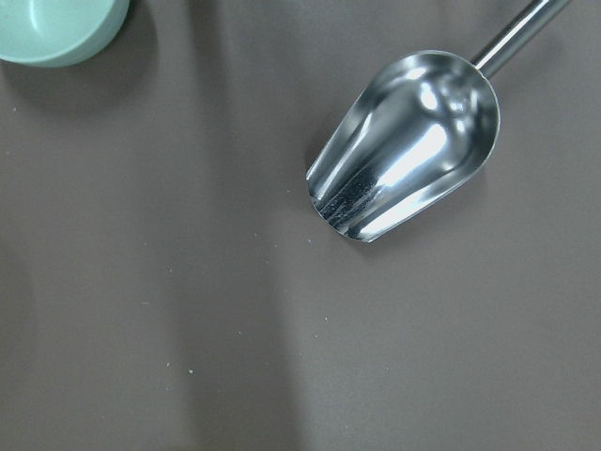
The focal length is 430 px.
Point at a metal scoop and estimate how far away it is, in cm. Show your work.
Location: (404, 145)
Edge pixels: (388, 65), (492, 148)
Size in the image = √((492 − 388)² + (148 − 65)²) = 133 px
Physical size ≈ 9.2 cm
Depth = focal length × physical size / size in the image = 430 × 9.2 / 133 = 29.7 cm
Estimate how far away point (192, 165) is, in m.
0.353
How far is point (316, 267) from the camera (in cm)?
34.6
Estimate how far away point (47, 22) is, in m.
0.352
